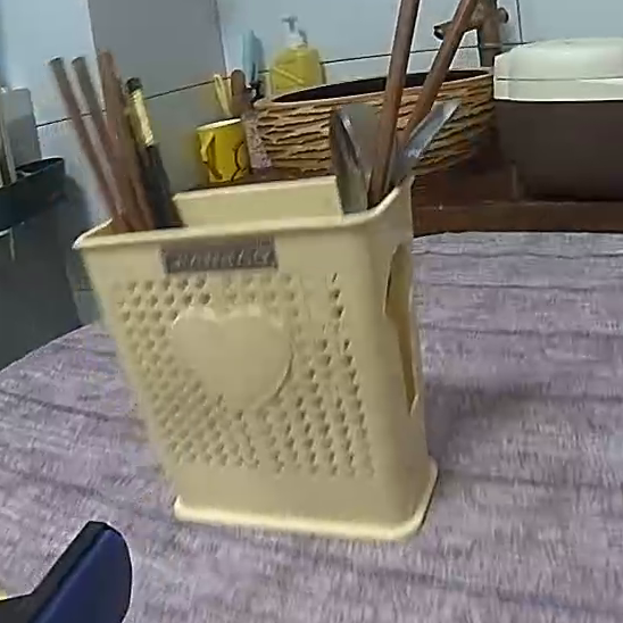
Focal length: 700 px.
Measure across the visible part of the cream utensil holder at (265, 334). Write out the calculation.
Real size ≈ 16.9 cm
Opposite edges: (238, 185), (272, 528)
Size in pixels = √((272 - 238)² + (528 - 185)²) = 345 px
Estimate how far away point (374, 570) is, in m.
0.298
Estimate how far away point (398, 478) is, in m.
0.306
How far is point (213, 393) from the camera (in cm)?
30.0
